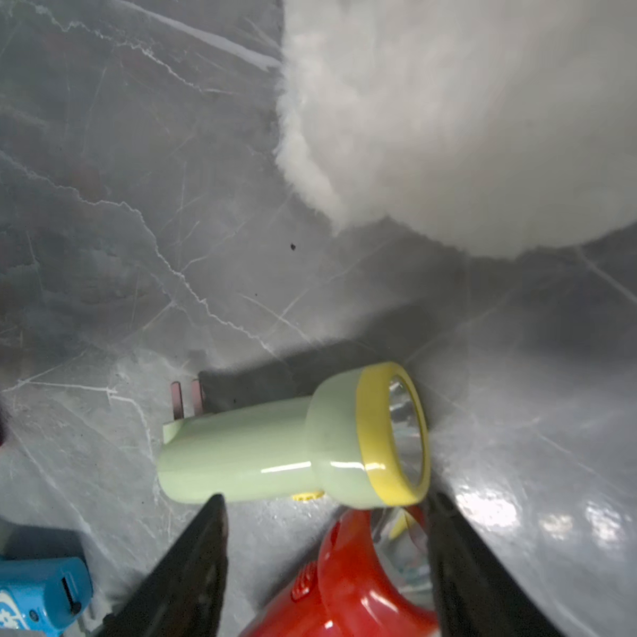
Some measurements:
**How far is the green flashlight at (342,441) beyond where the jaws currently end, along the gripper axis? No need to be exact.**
Around 0.02 metres to go.

